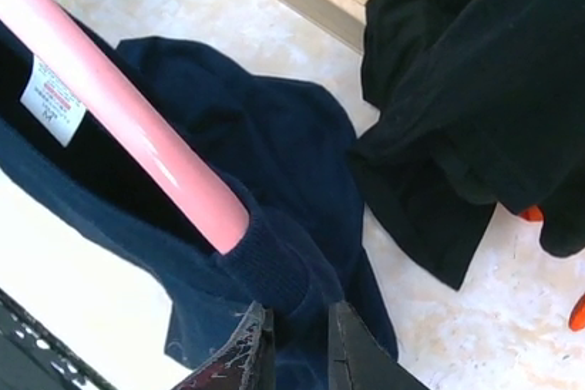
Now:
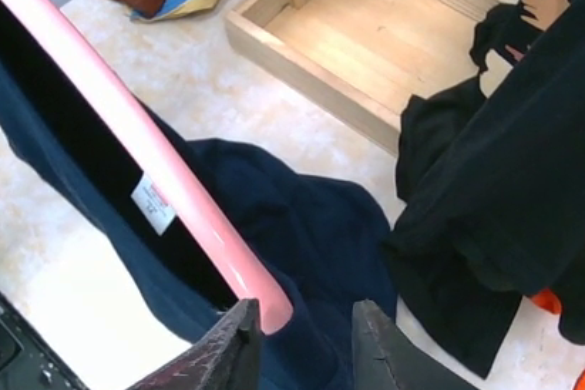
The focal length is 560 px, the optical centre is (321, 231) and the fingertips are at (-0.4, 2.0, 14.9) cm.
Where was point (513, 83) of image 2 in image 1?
out of view
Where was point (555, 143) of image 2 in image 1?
[573, 40]
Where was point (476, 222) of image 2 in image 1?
[462, 135]
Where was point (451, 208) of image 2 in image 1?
[436, 119]
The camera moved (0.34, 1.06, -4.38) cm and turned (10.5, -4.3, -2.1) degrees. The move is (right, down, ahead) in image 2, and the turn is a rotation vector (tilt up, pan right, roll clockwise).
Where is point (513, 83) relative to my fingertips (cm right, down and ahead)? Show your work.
In image 1: out of view, so can't triangulate
Estimated depth ≈ 24.7 cm
Right of the camera = (x - centre x) × depth / focal length = (513 - 321) × 24.7 / 560 = 8.5 cm
Down from the camera = (y - centre y) × depth / focal length = (83 - 231) × 24.7 / 560 = -6.5 cm
Offset = (right, down, depth) - fingertips = (8.5, -6.5, 24.7) - (-0.4, 2.0, 14.9) = (8.9, -8.5, 9.8) cm
Between the fingers? no
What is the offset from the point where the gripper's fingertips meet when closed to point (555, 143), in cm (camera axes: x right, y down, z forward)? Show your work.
In image 1: (573, 40)
Lens distortion: small
Without the rotation = (573, 40) rotated by (-10.5, 4.3, 2.1) degrees = (618, 154)
Parallax in x = 618 - 555 = 63 px
Pixels from centre = 618 - 321 = 297 px
Depth = (focal length × move right - pixels from centre × move ahead) / parallax = (560 × 0.34 - 297 × (-4.38)) / 63 = (190.4 - (-1300.86)) / 63 = 1491.26 / 63 = 23.7 cm
Right of the camera = (x - centre x) × depth / focal length = (555 - 321) × 23.7 / 560 = 9.9 cm
Down from the camera = (y - centre y) × depth / focal length = (143 - 231) × 23.7 / 560 = -3.7 cm
Offset = (right, down, depth) - fingertips = (9.9, -3.7, 23.7) - (-0.4, 2.0, 14.9) = (10.3, -5.7, 8.8) cm
Between the fingers? no
